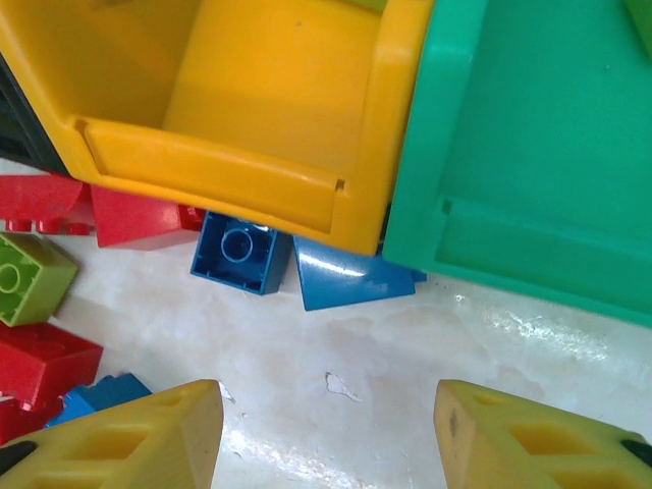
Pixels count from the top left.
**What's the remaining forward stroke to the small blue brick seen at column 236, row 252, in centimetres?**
Something like 7.7 centimetres.

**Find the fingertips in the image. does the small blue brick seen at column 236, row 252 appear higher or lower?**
The small blue brick seen at column 236, row 252 is higher in the image.

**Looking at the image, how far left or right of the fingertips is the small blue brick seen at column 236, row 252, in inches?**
Roughly 1.4 inches left for the small blue brick seen at column 236, row 252.

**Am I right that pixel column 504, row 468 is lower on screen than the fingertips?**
Yes.

